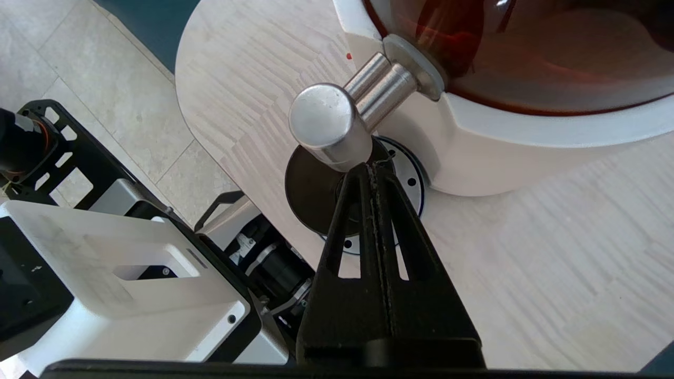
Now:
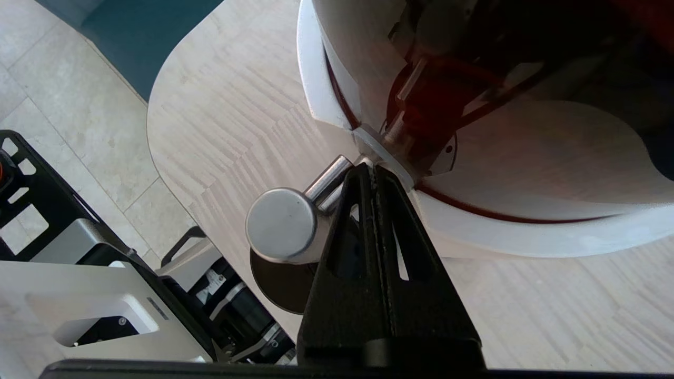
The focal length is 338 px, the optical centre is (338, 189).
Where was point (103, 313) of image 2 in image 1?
[151, 262]
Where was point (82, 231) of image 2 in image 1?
[124, 190]
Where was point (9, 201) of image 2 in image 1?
[56, 165]
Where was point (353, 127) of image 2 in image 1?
[382, 37]
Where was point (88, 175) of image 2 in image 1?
[120, 150]
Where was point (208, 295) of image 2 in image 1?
[240, 257]
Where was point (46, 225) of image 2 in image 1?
[91, 186]
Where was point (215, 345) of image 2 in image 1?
[251, 293]
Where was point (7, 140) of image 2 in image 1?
[49, 109]
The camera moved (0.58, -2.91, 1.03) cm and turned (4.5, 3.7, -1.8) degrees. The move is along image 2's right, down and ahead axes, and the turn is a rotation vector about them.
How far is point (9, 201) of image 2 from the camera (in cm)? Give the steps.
In image 1: (56, 165)
Lens distortion: small
With the camera's turn undone = (56, 165) rotated by (-4.5, -3.7, 1.8) degrees = (19, 181)
Shift in y = 181 - 201 = -20 px
Pixels from centre = 181 - 189 = -8 px
Depth = (focal length × move down - pixels from centre × move ahead) / shift = (338 × (-2.91) - (-8) × 1.03) / (-20) = (-983.58 - (-8.24)) / (-20) = -975.34 / (-20) = 48.8 cm
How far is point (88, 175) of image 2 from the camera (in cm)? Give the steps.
In image 1: (120, 150)
Lens distortion: small
With the camera's turn undone = (120, 150) rotated by (-4.5, -3.7, 1.8) degrees = (90, 168)
Shift in y = 168 - 175 = -7 px, too small to triangulate
Estimated depth ≈ 131.8 cm
